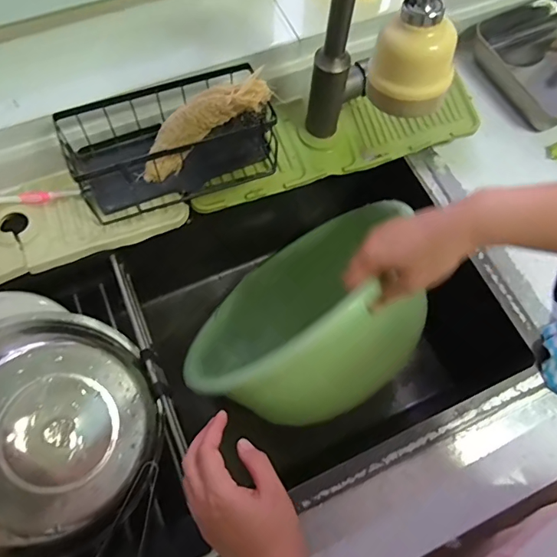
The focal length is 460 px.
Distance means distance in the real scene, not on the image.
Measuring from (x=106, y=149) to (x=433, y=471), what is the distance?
1.711ft

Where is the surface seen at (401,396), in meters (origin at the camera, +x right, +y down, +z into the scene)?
(0.194, 0.185, 0.717)

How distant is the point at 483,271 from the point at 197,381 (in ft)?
1.206

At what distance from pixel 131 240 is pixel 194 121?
16.7 cm

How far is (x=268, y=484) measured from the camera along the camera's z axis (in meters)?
0.388

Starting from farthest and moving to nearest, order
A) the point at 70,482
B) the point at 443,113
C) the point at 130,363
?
the point at 443,113 → the point at 130,363 → the point at 70,482

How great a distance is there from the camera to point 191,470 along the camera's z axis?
40.5 cm

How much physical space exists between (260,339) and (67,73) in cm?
45.8

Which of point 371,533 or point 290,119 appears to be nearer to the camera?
point 371,533

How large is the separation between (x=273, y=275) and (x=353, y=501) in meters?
0.311

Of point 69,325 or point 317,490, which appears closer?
point 317,490

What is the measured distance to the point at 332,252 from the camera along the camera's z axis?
625mm

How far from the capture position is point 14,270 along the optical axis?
1.695 feet

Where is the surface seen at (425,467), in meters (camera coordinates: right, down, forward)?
(0.155, 0.199, 0.481)

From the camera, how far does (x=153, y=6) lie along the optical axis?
1.981 feet

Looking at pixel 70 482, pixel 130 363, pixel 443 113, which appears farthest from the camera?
pixel 443 113

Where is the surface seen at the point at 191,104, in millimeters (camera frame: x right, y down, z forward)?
(-93, -185, 485)

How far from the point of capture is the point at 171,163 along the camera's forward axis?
1.712 feet

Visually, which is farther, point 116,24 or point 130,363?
point 116,24

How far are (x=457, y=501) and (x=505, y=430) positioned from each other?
0.302ft

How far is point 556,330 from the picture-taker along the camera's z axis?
52.3 centimetres

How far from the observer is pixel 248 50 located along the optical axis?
0.617 m

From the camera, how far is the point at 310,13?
670mm
